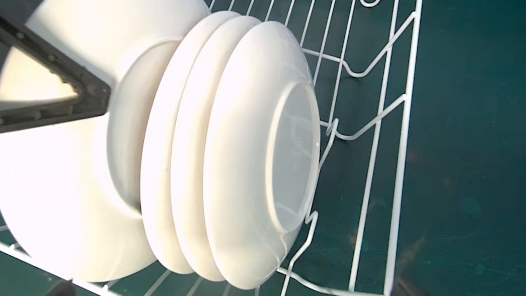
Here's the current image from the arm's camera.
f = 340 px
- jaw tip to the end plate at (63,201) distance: 123 millimeters
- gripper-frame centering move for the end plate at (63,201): 85 millimeters to the left, 40 millimeters down
